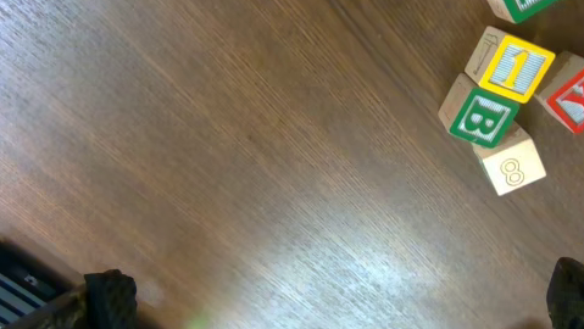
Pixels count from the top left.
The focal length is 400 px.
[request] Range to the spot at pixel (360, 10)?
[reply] 0.223 m.
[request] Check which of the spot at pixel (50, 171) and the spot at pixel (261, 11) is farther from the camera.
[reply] The spot at pixel (50, 171).
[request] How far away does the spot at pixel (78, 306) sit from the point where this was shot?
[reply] 0.078 m.
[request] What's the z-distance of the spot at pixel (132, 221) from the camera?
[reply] 0.322 m.
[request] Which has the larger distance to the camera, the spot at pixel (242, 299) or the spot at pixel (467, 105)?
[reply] The spot at pixel (242, 299).
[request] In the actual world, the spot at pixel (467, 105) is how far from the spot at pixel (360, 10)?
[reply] 0.082 m.
